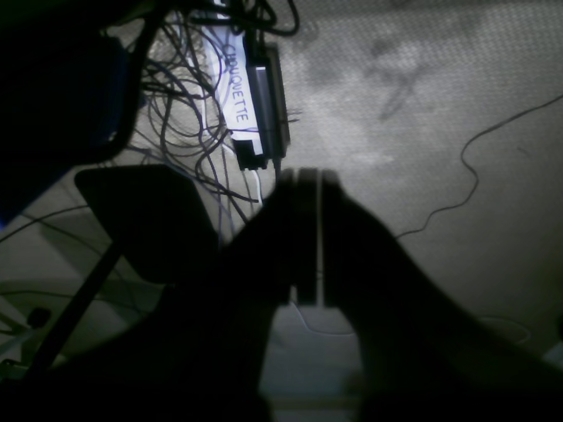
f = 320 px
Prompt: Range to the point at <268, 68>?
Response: 22.0 inches

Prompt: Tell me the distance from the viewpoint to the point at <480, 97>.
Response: 22.1 inches

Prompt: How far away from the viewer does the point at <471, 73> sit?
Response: 21.2 inches

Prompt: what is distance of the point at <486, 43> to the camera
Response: 20.0 inches

